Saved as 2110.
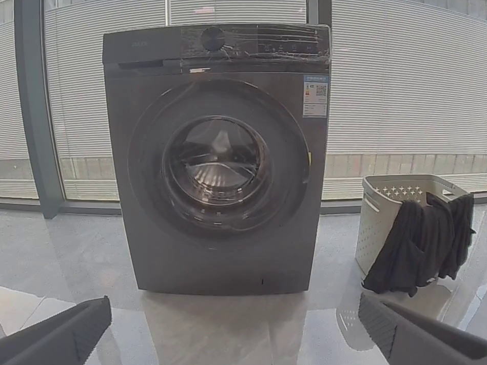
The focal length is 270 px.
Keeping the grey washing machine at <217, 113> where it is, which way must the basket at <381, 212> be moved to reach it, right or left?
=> Left.
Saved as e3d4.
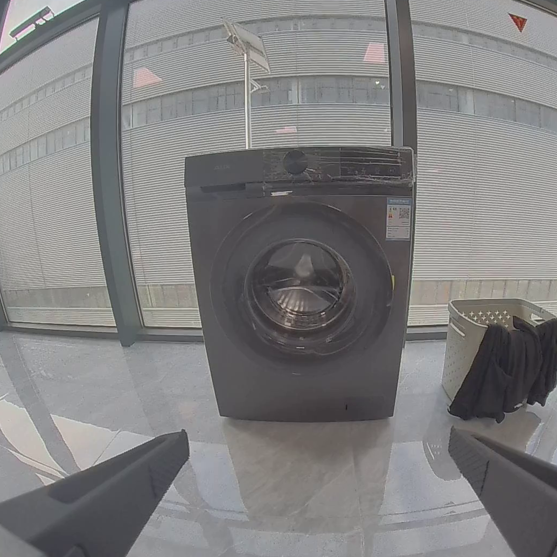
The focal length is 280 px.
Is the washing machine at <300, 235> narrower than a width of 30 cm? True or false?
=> False.
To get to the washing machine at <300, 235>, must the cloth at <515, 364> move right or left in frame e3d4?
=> Left.
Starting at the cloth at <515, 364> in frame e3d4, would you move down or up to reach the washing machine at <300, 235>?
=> Up.
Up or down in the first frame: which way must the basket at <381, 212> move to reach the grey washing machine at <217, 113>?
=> Up.
